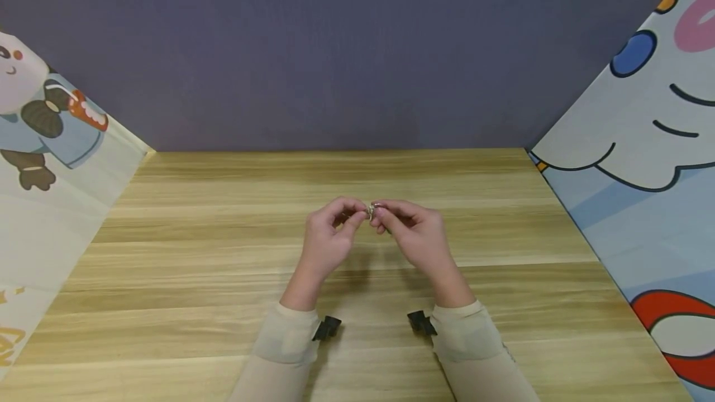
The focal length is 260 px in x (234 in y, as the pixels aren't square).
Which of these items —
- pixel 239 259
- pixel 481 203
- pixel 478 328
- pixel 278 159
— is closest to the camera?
pixel 478 328

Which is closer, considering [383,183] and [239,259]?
[239,259]

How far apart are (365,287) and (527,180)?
50.0 centimetres

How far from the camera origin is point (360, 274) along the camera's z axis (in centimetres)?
48.8

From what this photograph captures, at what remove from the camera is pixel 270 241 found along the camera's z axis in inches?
20.44

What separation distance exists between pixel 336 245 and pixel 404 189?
1.080 ft

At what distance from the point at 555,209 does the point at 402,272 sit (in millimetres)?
399

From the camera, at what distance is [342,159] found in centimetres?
69.8

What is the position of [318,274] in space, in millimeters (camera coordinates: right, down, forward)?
(-47, 104, 336)

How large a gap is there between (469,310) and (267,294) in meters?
0.323

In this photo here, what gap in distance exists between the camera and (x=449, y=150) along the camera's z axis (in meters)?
0.730

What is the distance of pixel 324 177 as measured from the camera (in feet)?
2.085

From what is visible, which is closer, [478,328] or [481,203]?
[478,328]

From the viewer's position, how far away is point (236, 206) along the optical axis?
0.570 metres

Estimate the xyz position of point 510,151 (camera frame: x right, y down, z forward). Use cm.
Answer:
(42.6, -15.1, 71.5)

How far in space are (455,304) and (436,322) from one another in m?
0.040

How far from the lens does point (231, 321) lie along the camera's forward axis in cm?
42.9

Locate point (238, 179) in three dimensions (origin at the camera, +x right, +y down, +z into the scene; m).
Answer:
(-0.275, -0.056, 0.618)

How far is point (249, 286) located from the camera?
1.514 feet

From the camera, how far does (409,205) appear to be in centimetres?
35.2

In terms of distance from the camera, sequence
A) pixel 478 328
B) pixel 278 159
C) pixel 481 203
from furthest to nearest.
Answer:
pixel 278 159
pixel 481 203
pixel 478 328

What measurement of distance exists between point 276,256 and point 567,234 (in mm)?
603

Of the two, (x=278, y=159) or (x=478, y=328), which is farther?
(x=278, y=159)
